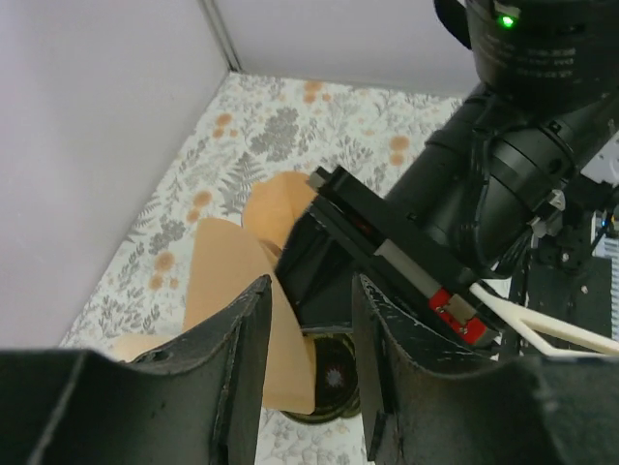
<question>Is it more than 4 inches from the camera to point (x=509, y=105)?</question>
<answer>Yes</answer>
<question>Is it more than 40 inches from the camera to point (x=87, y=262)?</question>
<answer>No</answer>
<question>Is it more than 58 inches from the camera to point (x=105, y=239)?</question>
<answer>No</answer>
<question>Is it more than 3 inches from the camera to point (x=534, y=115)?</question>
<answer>Yes</answer>
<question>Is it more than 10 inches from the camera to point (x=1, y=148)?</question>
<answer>Yes</answer>
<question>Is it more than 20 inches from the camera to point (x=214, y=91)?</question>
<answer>Yes</answer>
